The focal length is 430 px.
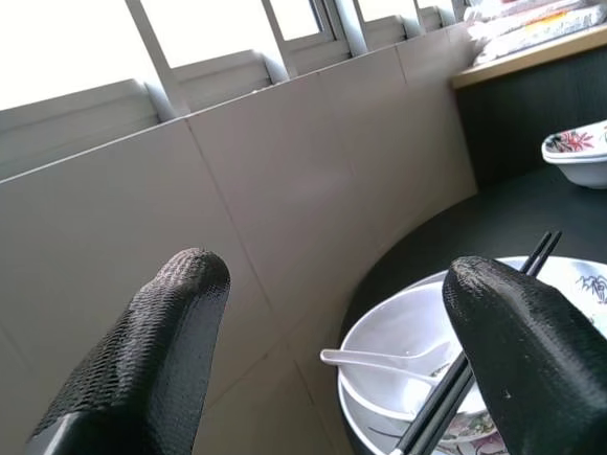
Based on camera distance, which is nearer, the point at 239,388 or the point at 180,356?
the point at 180,356

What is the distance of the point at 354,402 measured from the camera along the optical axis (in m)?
0.266

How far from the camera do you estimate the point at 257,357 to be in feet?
1.320

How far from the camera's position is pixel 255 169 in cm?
41.7

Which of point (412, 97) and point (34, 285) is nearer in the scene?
point (34, 285)

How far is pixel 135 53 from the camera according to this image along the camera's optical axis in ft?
1.329

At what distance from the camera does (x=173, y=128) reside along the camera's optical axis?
35.5cm

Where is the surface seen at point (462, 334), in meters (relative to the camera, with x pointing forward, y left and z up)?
(0.094, -0.035, -0.024)

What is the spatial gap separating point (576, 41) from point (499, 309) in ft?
2.247

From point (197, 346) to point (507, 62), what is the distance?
2.410 feet

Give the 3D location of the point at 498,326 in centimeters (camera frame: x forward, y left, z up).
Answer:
(7.6, -3.5, -1.8)

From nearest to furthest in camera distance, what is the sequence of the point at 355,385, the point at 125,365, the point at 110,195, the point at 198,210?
1. the point at 125,365
2. the point at 355,385
3. the point at 110,195
4. the point at 198,210

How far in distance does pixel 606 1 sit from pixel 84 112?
77.2cm

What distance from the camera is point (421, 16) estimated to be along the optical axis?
78.6 cm

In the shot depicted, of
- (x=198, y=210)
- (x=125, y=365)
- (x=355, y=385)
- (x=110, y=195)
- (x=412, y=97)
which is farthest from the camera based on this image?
(x=412, y=97)

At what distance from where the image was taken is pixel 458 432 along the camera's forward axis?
0.741 feet

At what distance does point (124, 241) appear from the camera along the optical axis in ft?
1.046

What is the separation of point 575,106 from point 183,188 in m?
0.599

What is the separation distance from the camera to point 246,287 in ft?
1.307

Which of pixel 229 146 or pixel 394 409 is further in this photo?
pixel 229 146

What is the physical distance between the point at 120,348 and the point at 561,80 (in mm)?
743

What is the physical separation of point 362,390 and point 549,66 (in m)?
0.608

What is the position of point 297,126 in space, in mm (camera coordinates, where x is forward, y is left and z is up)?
(466, 6, 111)
